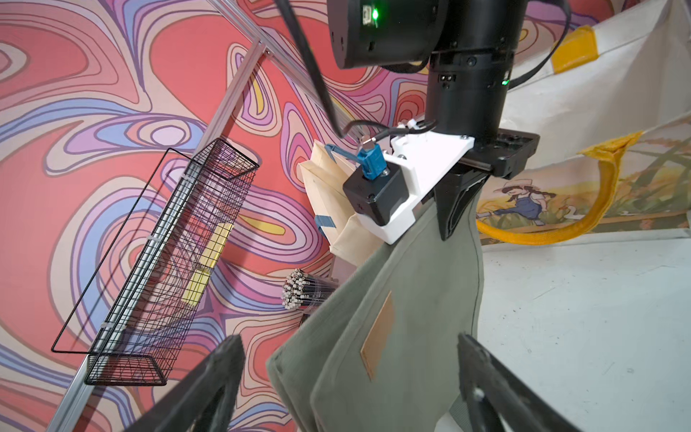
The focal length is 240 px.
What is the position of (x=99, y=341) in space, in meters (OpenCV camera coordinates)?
(-0.409, 0.200, 0.398)

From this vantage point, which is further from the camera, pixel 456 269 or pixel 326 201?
pixel 326 201

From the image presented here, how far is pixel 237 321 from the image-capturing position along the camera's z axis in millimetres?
593

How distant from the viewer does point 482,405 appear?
0.262 feet

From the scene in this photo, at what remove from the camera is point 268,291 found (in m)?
0.655

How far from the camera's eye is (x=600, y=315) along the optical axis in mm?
333

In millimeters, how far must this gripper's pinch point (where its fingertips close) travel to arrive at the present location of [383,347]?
85

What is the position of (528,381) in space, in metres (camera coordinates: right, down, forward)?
(0.268, 0.234, 0.357)

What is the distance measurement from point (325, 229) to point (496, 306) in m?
0.328

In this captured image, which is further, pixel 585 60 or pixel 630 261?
pixel 630 261

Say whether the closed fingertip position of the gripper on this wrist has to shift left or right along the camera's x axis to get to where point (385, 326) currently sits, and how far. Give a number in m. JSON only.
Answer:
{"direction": "right", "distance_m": 0.026}

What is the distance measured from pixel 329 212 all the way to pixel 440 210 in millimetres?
334

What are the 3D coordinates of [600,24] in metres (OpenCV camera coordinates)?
(0.281, -0.196, 0.268)

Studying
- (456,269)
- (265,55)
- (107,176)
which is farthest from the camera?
(265,55)

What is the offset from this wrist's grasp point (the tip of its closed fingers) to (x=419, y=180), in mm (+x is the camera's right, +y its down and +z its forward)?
(47, -70, 62)

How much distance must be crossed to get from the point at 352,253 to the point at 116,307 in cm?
42.0

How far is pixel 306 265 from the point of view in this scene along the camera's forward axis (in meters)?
0.745

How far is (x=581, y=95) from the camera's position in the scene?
305 mm

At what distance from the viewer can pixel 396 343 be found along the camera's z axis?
183 millimetres

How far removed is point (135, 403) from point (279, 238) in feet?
1.362

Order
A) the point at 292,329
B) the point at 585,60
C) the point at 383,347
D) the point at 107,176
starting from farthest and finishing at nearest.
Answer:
1. the point at 292,329
2. the point at 107,176
3. the point at 585,60
4. the point at 383,347

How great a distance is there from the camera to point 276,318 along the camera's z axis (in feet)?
2.160

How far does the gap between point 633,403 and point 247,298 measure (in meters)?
0.681

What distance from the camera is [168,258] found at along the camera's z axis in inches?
20.36

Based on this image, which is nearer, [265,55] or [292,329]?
[292,329]

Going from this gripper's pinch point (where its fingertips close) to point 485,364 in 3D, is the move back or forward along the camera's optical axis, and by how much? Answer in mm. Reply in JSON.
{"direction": "back", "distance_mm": 21}

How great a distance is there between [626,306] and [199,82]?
2.942 ft
